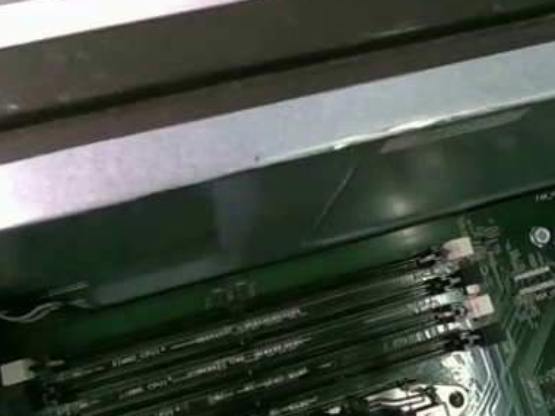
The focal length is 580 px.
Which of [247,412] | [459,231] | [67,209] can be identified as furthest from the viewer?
[459,231]

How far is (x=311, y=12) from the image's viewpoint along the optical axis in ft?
0.21

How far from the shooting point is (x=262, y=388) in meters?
0.20

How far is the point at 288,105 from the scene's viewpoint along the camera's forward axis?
0.06 meters

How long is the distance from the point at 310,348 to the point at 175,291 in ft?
0.17

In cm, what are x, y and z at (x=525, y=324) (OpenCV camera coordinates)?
(9.2, 4.3, 21.1)

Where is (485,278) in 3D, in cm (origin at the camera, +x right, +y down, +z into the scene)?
(7.8, 2.6, 21.4)

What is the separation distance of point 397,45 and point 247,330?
0.499ft

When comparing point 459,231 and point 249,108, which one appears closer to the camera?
point 249,108

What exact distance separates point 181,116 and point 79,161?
1.1cm

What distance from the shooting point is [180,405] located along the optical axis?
0.639ft

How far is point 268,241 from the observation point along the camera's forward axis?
168 millimetres

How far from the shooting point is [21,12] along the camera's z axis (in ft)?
0.81

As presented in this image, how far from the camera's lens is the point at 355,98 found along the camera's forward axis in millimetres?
63

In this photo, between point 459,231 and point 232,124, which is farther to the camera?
point 459,231

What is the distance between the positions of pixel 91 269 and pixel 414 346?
0.12 metres

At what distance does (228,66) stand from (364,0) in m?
0.02

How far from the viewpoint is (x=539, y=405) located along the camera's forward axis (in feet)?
0.67

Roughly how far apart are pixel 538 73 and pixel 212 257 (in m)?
0.12

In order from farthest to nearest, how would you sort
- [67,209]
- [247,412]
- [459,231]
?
[459,231], [247,412], [67,209]

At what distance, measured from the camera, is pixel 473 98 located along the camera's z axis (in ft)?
0.21

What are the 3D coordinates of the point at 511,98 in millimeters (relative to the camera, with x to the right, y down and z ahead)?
(26, -12, 64)

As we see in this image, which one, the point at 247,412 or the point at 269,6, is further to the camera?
the point at 247,412
